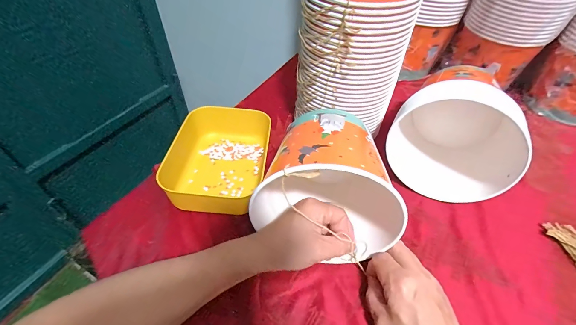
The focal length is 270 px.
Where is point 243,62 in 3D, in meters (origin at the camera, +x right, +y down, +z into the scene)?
(-0.143, -0.325, 0.870)

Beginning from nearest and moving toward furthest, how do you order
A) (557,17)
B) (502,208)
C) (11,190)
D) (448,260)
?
1. (11,190)
2. (448,260)
3. (502,208)
4. (557,17)

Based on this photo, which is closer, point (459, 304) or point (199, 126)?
point (459, 304)

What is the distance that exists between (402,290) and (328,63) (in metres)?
0.30

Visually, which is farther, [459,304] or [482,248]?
[482,248]

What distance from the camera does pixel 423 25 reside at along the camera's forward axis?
0.58 meters

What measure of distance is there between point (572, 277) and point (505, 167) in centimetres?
16.6

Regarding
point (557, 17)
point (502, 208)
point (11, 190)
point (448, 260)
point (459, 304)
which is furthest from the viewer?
point (557, 17)

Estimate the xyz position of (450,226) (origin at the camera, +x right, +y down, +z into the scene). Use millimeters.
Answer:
(235, 93, 389)

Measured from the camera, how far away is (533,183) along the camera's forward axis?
449 millimetres

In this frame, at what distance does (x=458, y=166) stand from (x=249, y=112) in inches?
15.15

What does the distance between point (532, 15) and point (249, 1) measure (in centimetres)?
69.7

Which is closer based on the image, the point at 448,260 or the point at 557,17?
the point at 448,260

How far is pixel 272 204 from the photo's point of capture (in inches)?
13.65

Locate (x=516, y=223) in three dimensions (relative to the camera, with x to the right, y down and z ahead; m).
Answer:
(0.338, 0.090, 0.396)

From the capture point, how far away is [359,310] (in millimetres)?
310

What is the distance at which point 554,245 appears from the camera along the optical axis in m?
0.37

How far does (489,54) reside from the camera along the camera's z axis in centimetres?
55.3

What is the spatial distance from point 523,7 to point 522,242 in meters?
0.41

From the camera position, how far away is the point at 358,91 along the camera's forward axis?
1.422ft

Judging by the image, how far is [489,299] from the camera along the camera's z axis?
0.32 metres

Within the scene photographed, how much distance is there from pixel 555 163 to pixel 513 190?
12.8 centimetres

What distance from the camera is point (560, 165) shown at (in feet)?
1.57
